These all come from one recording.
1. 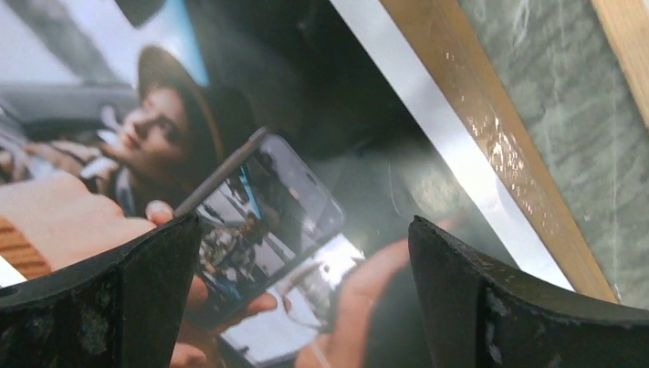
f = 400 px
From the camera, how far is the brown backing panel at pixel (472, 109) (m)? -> Estimated at 0.185 m.
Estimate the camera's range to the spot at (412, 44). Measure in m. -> Roughly 0.176 m.
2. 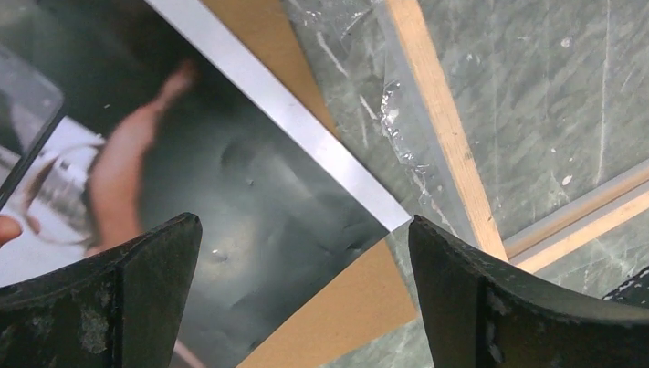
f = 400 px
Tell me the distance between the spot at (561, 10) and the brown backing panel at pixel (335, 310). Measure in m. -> Just about 0.230 m.
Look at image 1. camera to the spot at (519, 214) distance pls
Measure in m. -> I'd say 0.201 m.
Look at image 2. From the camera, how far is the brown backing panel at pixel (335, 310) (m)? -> Its depth is about 0.272 m.
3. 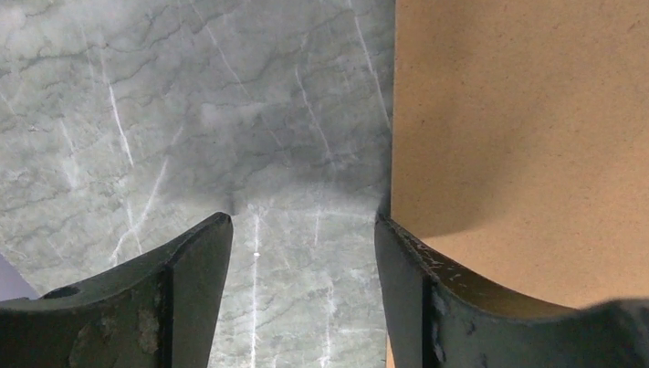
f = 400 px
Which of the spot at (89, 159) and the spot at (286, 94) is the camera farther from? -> The spot at (89, 159) is the more distant one.
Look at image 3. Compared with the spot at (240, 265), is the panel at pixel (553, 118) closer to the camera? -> yep
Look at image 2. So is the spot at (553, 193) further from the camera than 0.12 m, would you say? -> yep
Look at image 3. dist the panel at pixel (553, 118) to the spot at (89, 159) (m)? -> Close to 0.164 m.
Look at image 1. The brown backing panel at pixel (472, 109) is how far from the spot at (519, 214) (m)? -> 0.060 m or so.
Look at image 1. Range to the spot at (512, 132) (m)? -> I'd estimate 0.187 m.
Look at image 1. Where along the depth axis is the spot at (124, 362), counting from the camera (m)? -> 0.092 m, roughly.
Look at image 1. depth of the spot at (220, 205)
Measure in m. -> 0.222 m.
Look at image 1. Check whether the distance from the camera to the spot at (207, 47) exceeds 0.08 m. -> yep
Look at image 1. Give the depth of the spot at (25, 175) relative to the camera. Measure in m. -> Its depth is about 0.232 m.
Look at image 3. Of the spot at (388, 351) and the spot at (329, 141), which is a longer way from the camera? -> The spot at (388, 351) is deeper.
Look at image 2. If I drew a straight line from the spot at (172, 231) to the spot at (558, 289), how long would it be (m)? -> 0.103 m
